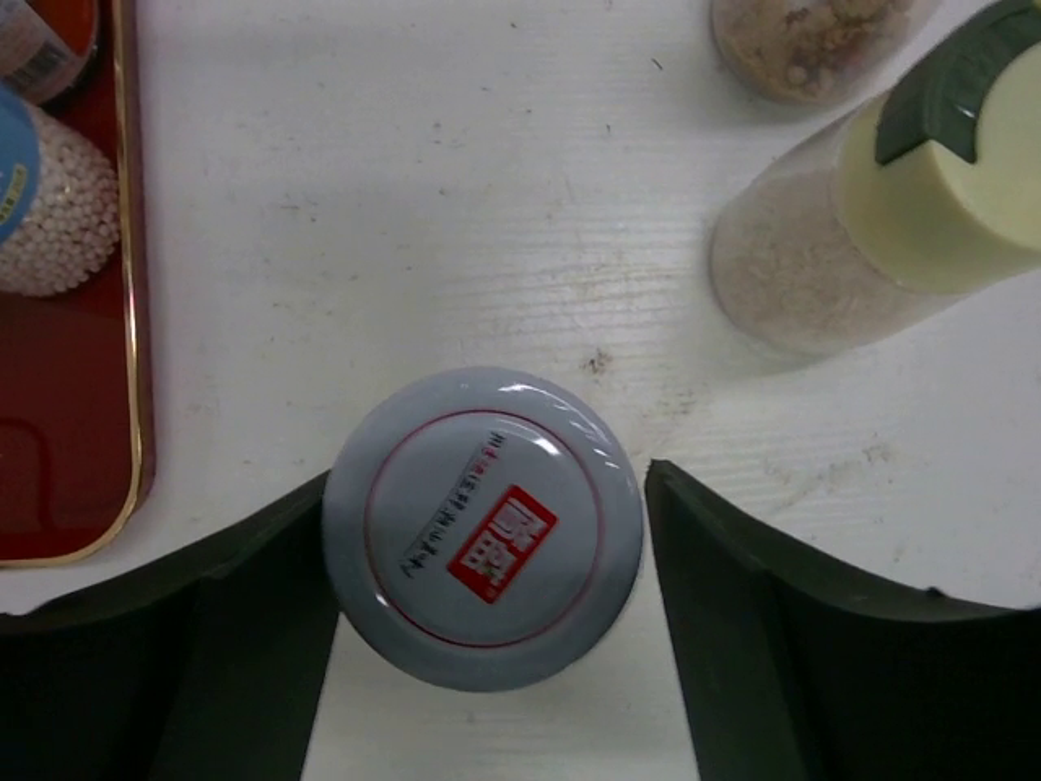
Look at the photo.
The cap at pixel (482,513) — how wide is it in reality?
0.054 m

